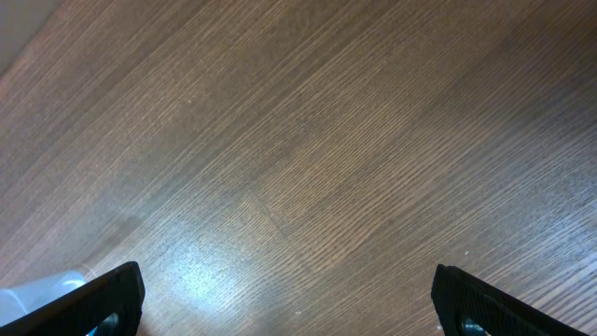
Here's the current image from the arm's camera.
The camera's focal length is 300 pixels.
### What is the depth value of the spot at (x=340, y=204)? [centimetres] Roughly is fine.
27 centimetres

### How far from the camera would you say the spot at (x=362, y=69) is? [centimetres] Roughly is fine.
26 centimetres

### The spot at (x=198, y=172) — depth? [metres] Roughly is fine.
0.29 metres

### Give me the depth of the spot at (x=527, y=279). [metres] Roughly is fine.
0.24 metres

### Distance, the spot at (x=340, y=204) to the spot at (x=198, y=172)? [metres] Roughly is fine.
0.14 metres

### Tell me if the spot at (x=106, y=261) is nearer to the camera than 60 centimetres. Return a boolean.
true

